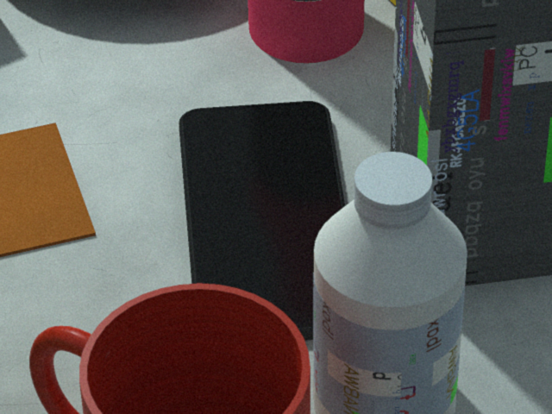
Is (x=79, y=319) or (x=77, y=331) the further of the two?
(x=79, y=319)

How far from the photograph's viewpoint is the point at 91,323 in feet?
3.043

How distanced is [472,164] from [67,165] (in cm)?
21.6

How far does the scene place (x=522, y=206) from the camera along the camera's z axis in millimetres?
911

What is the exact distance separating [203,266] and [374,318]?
14.8 cm

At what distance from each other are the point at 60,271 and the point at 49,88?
0.130m

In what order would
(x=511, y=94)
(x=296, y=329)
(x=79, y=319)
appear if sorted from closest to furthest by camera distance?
(x=296, y=329), (x=511, y=94), (x=79, y=319)

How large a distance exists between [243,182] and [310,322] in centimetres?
9.5

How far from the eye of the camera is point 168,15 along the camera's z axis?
1.085 m

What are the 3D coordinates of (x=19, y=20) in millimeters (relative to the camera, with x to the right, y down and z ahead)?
(-134, -98, 1083)

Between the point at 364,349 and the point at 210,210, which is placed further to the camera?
the point at 210,210

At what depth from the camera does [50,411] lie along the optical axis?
0.846 metres

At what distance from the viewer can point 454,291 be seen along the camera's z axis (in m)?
0.819

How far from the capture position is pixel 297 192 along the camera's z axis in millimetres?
975

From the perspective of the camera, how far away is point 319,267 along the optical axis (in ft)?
2.695

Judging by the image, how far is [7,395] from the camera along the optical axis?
2.944ft

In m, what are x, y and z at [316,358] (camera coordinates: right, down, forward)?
(0.017, 0.063, 0.862)

